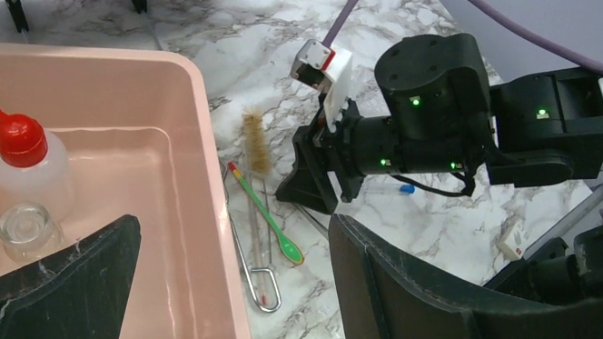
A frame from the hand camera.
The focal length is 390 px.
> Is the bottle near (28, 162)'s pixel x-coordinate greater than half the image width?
No.
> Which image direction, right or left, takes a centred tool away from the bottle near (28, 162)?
Right.
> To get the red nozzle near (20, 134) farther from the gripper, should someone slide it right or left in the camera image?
Left.
